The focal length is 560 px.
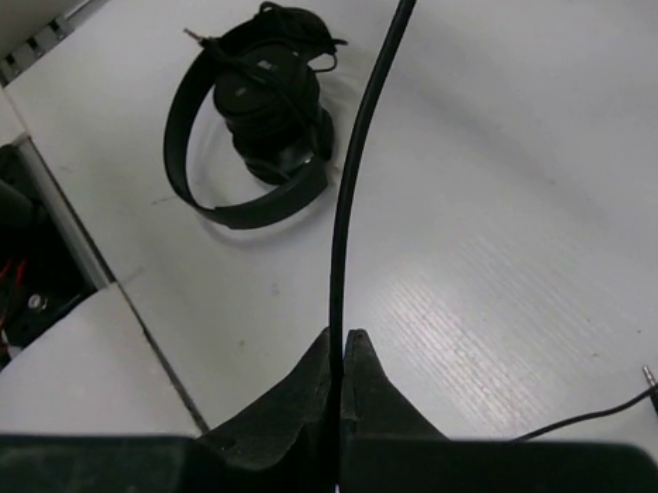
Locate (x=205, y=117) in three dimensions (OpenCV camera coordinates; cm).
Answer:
(-9.8, -10.2, 45.3)

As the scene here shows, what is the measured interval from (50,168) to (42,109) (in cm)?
7.8

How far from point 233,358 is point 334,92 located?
8.25 inches

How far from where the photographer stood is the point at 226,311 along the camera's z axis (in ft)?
1.20

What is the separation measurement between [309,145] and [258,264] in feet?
0.28

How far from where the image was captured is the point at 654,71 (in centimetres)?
34.0

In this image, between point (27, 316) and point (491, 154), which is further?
point (27, 316)

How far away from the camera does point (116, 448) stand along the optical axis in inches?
1.33

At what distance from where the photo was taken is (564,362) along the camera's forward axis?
0.28 metres

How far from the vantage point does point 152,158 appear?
1.490 feet

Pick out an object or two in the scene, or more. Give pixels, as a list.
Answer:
- thin black cable (352, 176)

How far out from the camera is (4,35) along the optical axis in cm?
62.5

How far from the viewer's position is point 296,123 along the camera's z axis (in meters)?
0.35

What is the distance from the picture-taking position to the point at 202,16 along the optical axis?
1.697 ft

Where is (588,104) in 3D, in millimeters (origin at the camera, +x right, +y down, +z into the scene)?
(165, -90, 345)

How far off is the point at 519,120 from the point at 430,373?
0.578ft

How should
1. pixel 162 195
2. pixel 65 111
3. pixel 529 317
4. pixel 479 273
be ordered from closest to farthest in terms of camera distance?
pixel 529 317 → pixel 479 273 → pixel 162 195 → pixel 65 111

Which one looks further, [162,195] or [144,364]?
[162,195]
